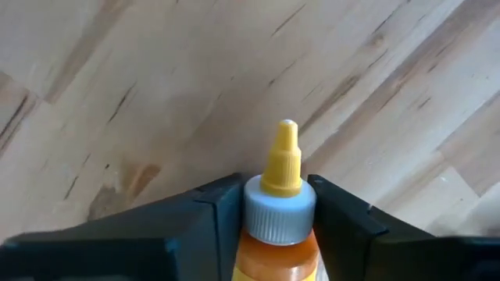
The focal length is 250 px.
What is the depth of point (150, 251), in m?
0.035
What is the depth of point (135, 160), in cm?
9.2
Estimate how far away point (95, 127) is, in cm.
8.6
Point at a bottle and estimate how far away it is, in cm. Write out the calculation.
Position in the image: (278, 252)
Opposite edges: (244, 200), (315, 200)
Apparent size = 315 − 244 = 71 px
True size ≈ 2.4 cm
Depth = focal length × true size ÷ apparent size = 250 × 2.4 ÷ 71 = 8.5 cm
